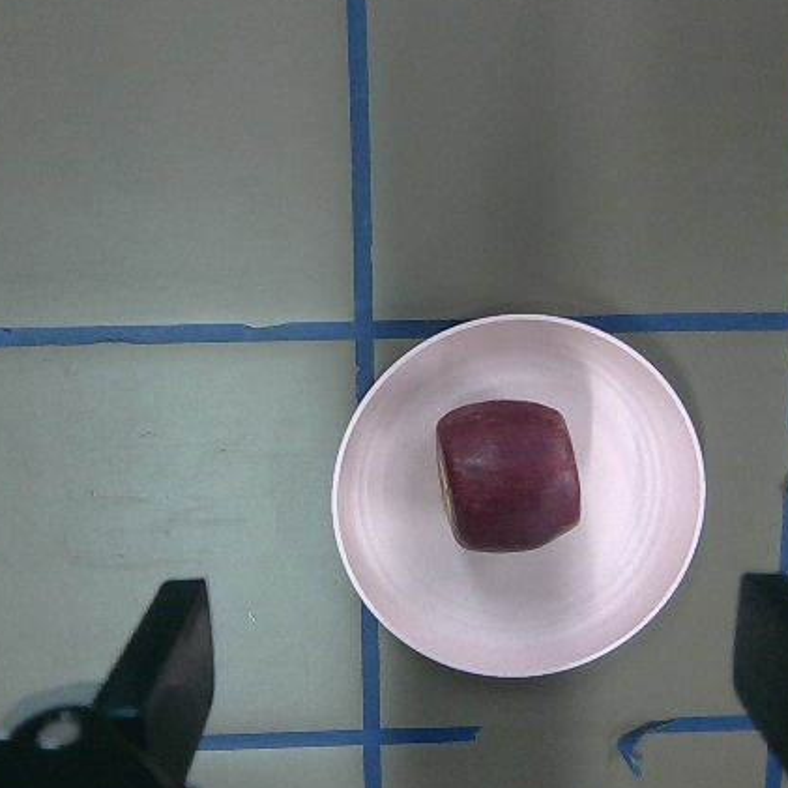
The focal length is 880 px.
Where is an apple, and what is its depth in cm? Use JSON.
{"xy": [508, 457], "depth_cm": 40.6}
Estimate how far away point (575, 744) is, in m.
0.52
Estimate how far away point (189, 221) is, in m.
0.46
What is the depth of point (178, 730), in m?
0.12
